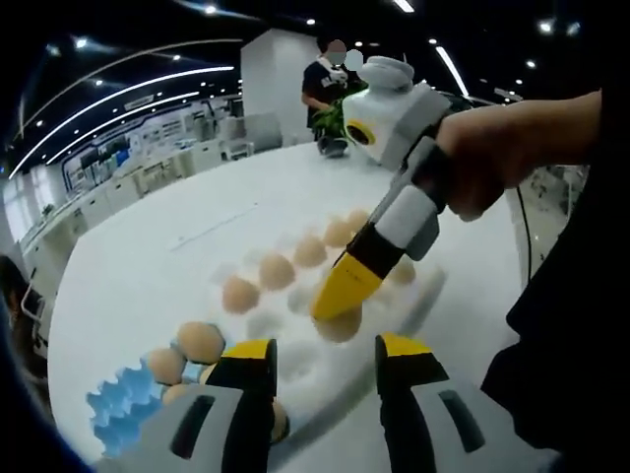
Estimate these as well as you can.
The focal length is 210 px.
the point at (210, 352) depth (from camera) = 6.0 inches
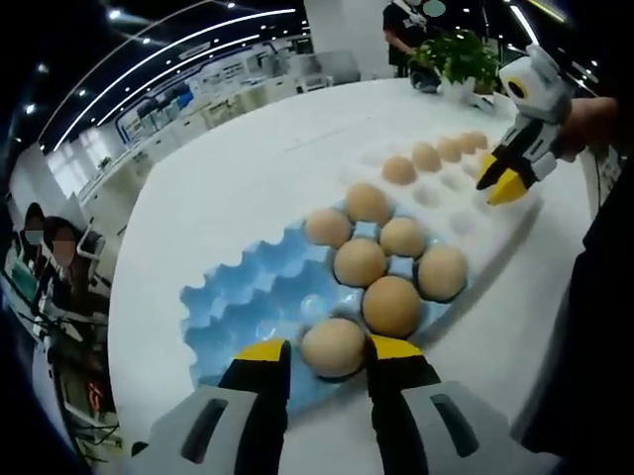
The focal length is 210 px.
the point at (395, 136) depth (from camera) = 14.9 inches
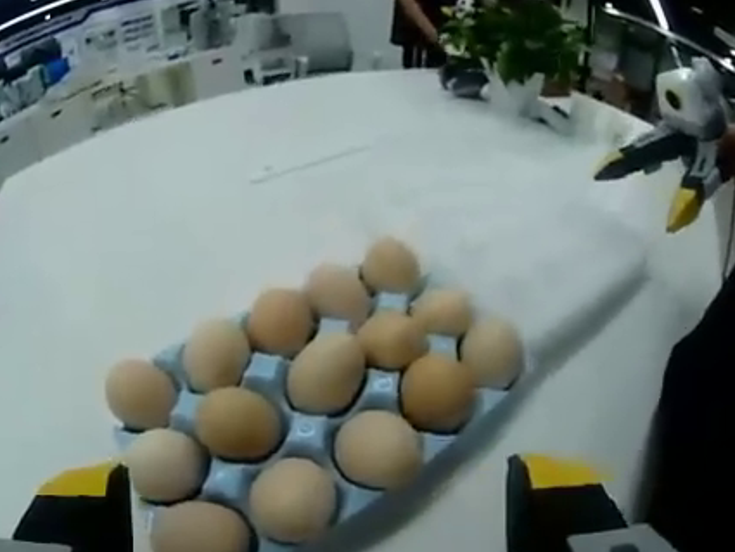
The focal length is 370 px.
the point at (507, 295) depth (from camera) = 10.6 inches
